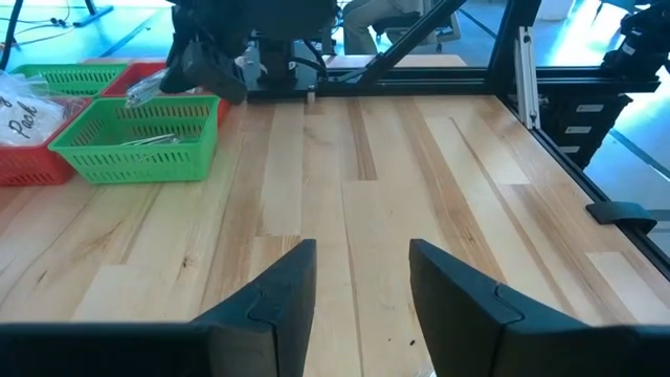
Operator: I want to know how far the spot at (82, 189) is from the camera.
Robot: 0.374 m.
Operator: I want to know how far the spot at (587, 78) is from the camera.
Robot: 0.571 m.
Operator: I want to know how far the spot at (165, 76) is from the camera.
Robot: 0.348 m.
